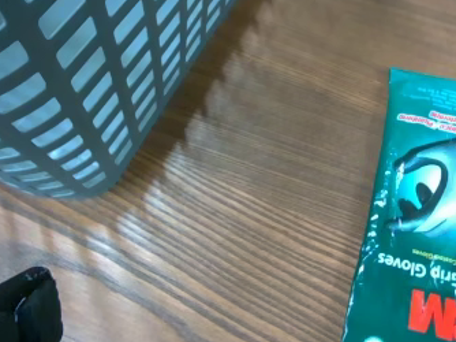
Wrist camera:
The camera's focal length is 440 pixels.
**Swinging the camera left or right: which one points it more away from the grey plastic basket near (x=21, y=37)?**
right

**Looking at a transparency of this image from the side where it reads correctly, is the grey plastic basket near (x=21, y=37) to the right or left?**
left

